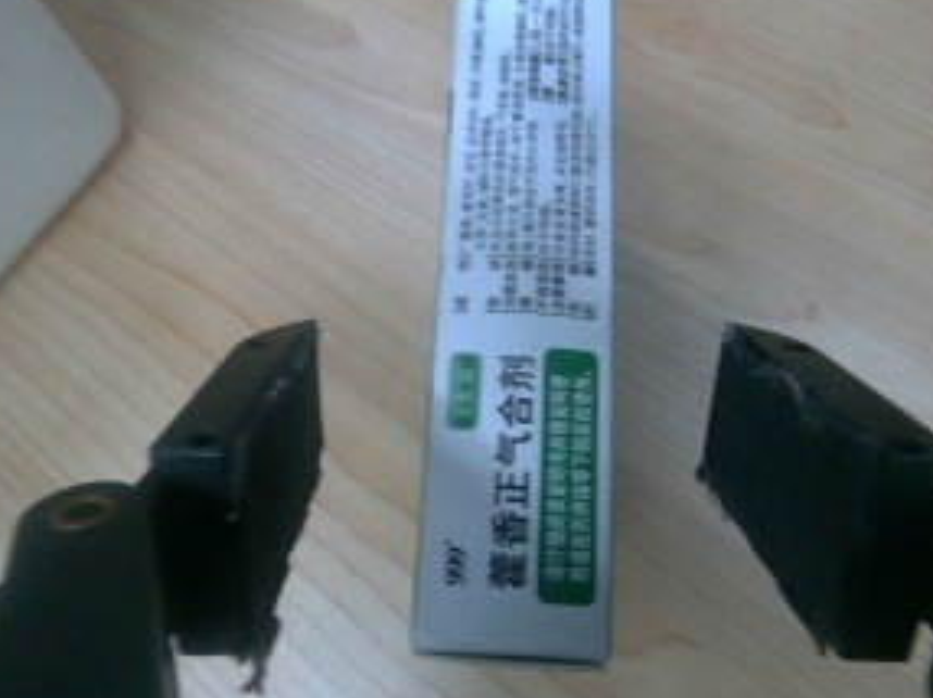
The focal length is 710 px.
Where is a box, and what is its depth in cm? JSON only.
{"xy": [510, 605], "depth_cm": 9.6}
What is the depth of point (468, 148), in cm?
11.4
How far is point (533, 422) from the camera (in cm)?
10.3
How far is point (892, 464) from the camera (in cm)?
6.7
